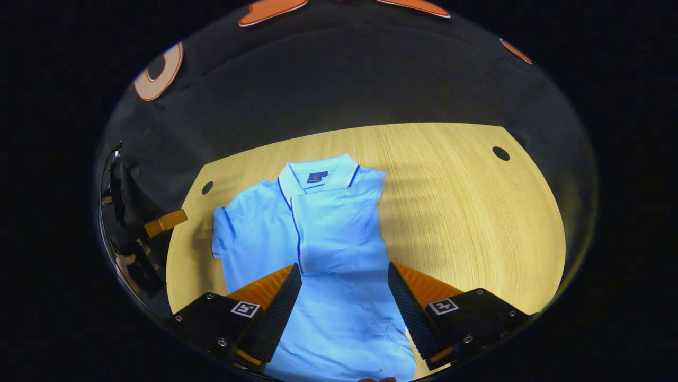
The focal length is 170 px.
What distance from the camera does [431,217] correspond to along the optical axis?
0.778 feet

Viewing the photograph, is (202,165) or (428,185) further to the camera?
(202,165)

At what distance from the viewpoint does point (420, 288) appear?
8.9 centimetres

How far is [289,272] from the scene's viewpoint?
0.413 feet

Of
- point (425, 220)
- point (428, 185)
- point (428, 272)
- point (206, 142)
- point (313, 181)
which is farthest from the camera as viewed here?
point (206, 142)

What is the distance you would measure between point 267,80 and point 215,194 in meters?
0.357

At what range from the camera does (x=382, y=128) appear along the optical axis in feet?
1.290

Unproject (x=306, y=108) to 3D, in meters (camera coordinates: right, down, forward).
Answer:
(-0.078, -0.229, 0.345)

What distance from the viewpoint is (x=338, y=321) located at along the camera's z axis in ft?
0.560

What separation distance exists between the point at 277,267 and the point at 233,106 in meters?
0.412

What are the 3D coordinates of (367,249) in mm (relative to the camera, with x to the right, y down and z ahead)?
(39, 87, 226)

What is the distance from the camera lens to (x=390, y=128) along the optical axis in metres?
0.388

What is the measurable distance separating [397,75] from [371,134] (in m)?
0.179

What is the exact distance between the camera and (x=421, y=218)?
241 millimetres

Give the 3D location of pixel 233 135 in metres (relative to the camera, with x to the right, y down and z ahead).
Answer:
(-0.305, -0.195, 0.389)

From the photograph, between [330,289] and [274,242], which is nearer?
[330,289]

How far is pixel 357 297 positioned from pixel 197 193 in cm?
55.5

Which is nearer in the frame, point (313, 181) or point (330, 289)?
point (330, 289)

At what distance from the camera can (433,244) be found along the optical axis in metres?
0.212

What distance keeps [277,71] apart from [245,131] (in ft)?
0.715

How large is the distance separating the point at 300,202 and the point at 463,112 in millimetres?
479

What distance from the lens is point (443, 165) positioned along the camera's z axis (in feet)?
0.943

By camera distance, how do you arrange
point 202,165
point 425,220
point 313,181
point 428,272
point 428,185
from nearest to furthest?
point 428,272
point 425,220
point 428,185
point 313,181
point 202,165
